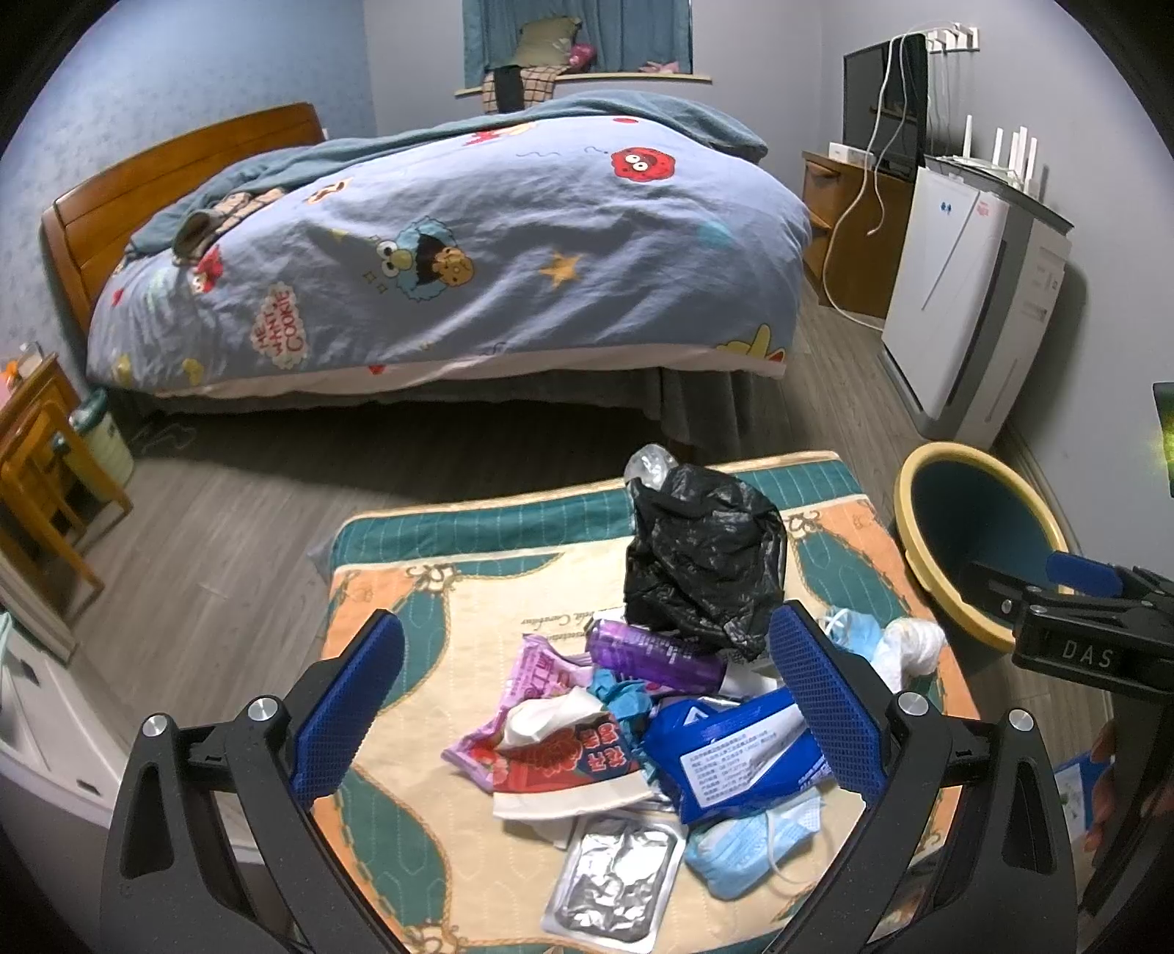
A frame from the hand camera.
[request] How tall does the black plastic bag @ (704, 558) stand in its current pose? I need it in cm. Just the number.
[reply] 8.5
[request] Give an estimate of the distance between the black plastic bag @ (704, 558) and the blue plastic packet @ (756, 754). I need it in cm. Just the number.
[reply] 12.9
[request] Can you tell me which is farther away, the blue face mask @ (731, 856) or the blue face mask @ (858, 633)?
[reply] blue face mask @ (858, 633)
